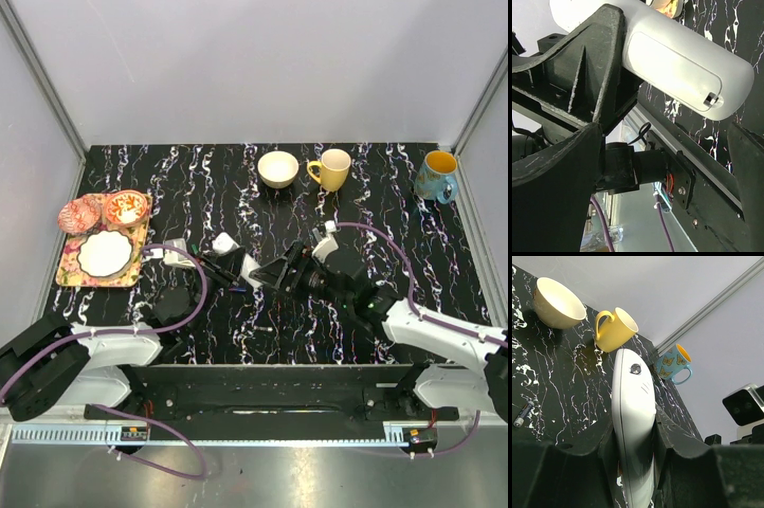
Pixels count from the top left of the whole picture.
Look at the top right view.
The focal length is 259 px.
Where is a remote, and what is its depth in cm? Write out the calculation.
Position in the image: (652, 51)
Edges: (631, 71), (662, 15)
Span in pixels = √((662 − 631)² + (71 − 15)²) = 64 px
Real span ≈ 3.9 cm
Depth = focal length × real span / span in pixels = 259 × 3.9 / 64 = 15.8 cm
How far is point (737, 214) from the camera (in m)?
0.346
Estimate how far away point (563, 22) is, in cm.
17.1
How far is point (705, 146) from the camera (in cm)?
41.2
